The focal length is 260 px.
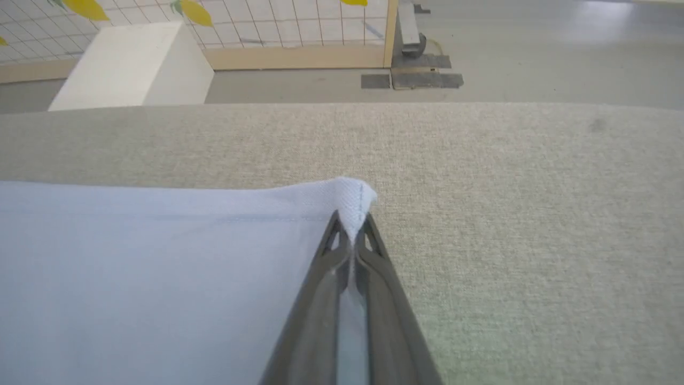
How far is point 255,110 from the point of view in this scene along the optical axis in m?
0.184

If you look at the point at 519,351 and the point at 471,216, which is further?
the point at 471,216

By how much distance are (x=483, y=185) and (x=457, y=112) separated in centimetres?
5.8

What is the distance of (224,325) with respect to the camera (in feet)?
0.394

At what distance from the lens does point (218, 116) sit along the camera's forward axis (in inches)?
7.15

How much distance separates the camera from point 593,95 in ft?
2.029

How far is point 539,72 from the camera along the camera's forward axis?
0.653m

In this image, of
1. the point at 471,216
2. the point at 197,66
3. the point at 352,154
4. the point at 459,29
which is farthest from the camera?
the point at 459,29

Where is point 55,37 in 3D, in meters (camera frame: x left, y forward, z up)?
(0.759, 0.638, 0.406)

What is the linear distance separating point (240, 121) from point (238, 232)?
0.268 ft

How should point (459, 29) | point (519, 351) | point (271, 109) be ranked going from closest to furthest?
point (519, 351) < point (271, 109) < point (459, 29)

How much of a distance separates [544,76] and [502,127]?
67.4cm

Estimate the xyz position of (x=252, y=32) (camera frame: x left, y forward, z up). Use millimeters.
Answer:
(213, 612, 375)

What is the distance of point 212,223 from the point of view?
141mm

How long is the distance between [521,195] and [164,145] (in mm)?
217

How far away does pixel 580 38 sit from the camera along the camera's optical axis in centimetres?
69.6

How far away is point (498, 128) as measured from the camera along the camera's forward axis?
0.550 ft

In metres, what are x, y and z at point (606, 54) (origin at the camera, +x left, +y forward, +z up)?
(-0.708, 0.670, 0.369)

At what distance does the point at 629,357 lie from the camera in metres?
0.105

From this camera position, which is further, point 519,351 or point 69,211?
point 69,211

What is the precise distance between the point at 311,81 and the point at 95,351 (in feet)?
2.176

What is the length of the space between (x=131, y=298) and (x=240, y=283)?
5.7 centimetres
